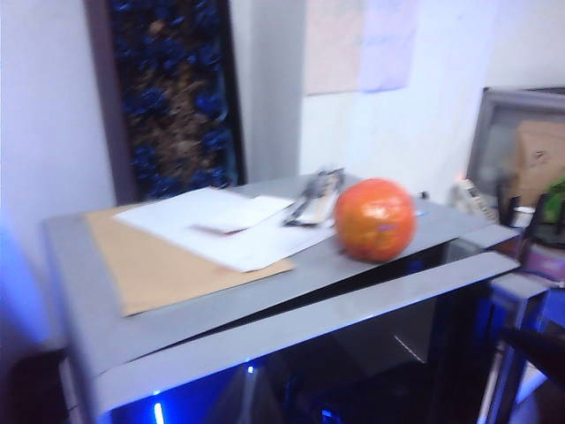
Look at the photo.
The point at (161, 225) has a depth from the camera of four hundred thirty-four millimetres.
The depth of the brown envelope at (169, 269) is three hundred forty-seven millimetres.
From the point at (523, 113) to the brown envelope at (169, 269) it is one thousand one hundred sixty millimetres.
In this image, the depth of the point at (99, 409) is roughly two hundred fourteen millimetres.
Of the point at (455, 75) and the point at (278, 240), the more distant from the viewpoint is the point at (455, 75).
The distance separating the point at (99, 409) and the point at (544, 226) is roughly nine hundred eighty-five millimetres.
Looking at the point at (129, 189) and the point at (523, 113), the one further back is the point at (523, 113).
